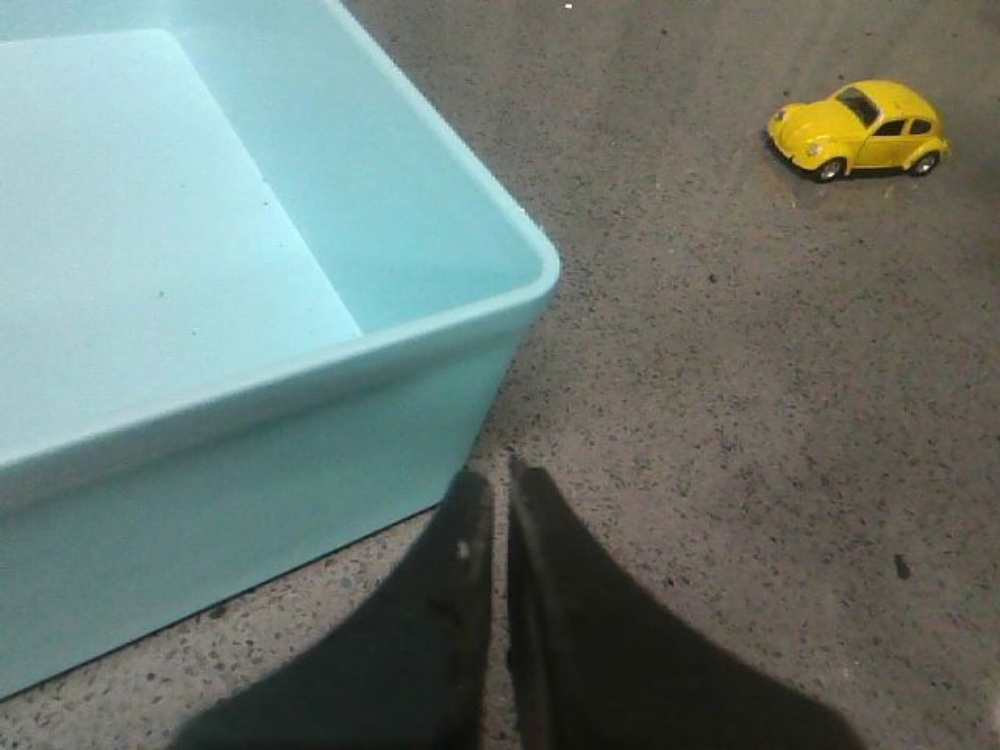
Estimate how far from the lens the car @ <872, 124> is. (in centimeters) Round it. 41 cm
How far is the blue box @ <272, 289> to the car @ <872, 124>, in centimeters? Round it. 32 cm
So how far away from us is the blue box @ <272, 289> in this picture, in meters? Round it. 0.28 m
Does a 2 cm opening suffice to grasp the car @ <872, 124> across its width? no
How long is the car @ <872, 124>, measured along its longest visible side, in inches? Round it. 4 in
